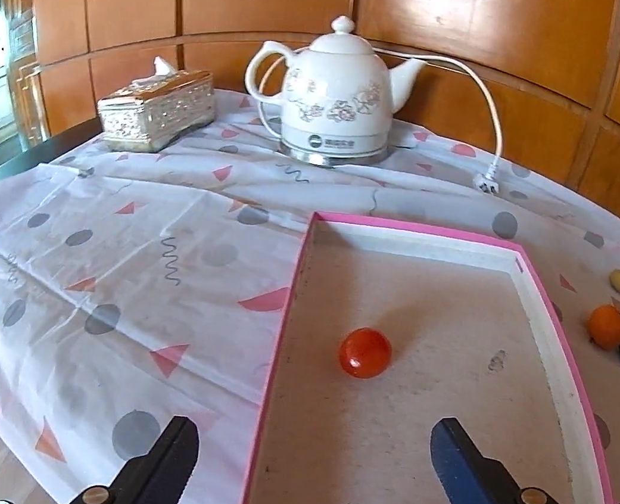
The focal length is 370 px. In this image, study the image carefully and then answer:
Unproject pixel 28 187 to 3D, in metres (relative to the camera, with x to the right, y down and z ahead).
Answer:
(-0.433, -0.124, 0.442)

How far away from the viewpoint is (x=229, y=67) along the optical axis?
650 mm

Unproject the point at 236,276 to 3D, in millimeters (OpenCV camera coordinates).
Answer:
(-57, 18, 281)

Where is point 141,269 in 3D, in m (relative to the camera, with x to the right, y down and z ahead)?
(-0.141, 0.010, 0.284)

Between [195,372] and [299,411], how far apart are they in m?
0.07

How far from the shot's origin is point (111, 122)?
498mm

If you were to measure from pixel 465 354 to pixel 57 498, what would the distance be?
29.1 cm

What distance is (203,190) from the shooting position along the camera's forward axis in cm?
37.4

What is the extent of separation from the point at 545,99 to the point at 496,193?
7.48 inches

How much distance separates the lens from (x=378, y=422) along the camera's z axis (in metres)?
0.18

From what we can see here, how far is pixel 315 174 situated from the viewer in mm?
416

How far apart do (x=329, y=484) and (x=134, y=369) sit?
0.14m

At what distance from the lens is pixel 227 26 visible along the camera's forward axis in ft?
1.96

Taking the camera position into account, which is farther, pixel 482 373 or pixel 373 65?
pixel 373 65

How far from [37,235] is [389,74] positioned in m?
0.47

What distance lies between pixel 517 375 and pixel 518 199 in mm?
322

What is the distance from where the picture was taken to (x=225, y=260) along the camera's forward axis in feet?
0.98

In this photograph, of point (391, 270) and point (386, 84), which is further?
point (386, 84)

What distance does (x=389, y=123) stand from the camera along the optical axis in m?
0.47

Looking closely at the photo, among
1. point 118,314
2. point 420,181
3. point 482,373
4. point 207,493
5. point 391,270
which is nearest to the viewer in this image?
point 207,493

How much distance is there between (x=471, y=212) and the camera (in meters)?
0.36

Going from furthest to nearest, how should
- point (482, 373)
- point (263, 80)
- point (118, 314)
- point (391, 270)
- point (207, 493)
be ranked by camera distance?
point (263, 80), point (391, 270), point (118, 314), point (482, 373), point (207, 493)

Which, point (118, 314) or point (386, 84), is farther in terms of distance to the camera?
point (386, 84)
